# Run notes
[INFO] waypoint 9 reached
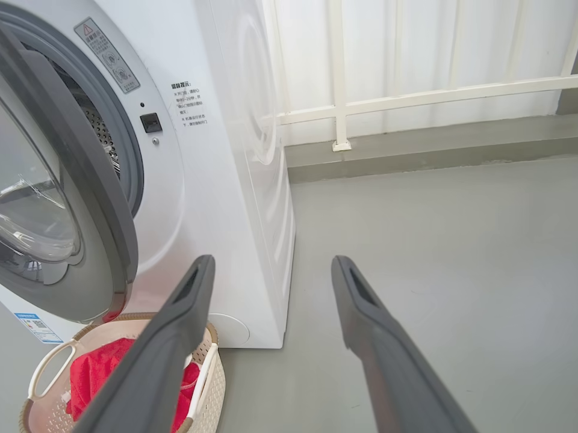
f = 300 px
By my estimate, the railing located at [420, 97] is 114.8 cm from the camera.
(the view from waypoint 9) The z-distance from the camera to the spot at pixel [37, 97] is 19.4 cm.
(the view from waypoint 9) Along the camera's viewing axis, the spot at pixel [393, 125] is 134.7 cm out.
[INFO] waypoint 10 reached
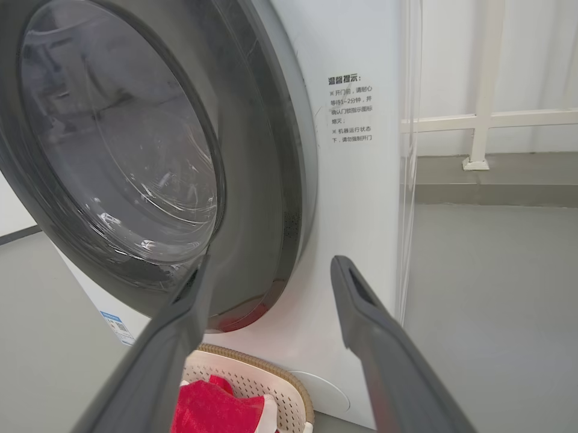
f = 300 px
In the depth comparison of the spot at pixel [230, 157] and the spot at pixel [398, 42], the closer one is the spot at pixel [398, 42].
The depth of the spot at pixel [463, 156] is 107.7 cm.
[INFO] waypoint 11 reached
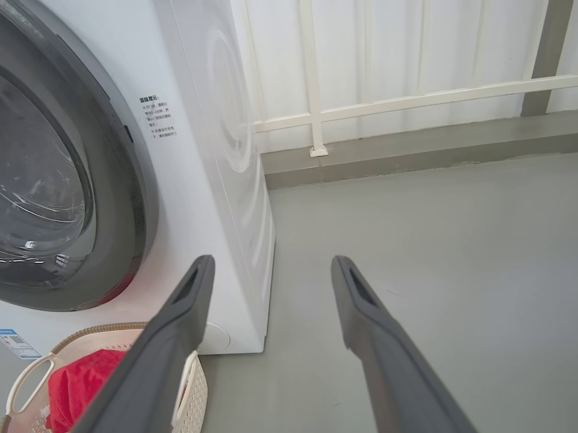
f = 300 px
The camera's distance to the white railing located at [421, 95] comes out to 120.5 cm.
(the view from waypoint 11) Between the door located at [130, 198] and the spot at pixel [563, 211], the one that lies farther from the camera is the spot at pixel [563, 211].
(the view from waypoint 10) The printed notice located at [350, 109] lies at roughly 21.9 cm from the camera.
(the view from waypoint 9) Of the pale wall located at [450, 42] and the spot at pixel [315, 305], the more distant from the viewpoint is the pale wall located at [450, 42].
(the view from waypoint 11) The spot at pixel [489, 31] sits 114.5 cm from the camera.
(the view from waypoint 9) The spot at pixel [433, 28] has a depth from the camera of 110.1 cm.
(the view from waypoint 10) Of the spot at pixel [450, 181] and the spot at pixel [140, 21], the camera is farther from the spot at pixel [450, 181].
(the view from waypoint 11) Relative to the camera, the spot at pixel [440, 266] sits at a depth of 75.1 cm.
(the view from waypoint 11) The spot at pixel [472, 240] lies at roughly 81.5 cm from the camera.
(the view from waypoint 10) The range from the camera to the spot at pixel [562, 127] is 102.1 cm.
